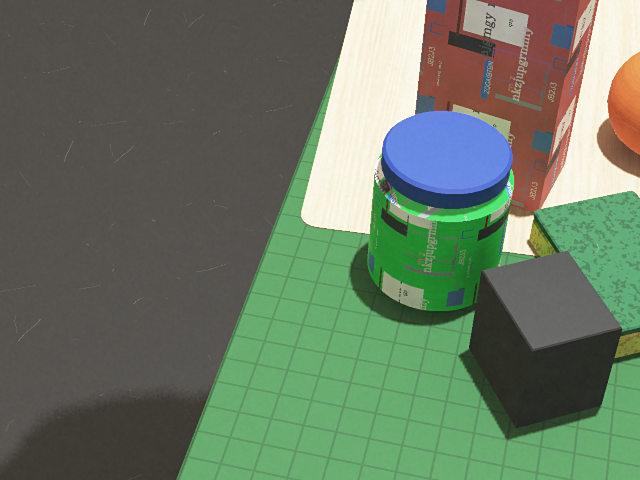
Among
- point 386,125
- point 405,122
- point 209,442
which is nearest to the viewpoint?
point 209,442

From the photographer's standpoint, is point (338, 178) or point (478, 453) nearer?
point (478, 453)

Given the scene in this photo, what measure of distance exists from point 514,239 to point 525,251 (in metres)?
0.01

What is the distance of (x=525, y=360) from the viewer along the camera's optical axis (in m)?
0.73

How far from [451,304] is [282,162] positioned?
4.308 feet

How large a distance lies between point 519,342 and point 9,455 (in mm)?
1088

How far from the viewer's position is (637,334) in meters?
0.79

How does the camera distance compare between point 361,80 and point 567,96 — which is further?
point 361,80

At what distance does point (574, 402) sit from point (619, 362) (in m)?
0.05

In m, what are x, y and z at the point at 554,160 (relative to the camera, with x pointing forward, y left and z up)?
(0.886, -0.154, 0.052)

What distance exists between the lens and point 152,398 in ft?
5.75

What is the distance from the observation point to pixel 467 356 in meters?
0.80

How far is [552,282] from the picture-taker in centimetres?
75.6

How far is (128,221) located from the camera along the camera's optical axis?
2.00m

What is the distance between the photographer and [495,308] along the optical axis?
0.75 meters

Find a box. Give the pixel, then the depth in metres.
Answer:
(543,338), 0.724 metres

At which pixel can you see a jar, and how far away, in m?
[439,209], 0.769 m

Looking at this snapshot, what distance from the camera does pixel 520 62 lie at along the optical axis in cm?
82.6

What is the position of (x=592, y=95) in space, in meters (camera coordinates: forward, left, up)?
(0.995, -0.201, 0.107)
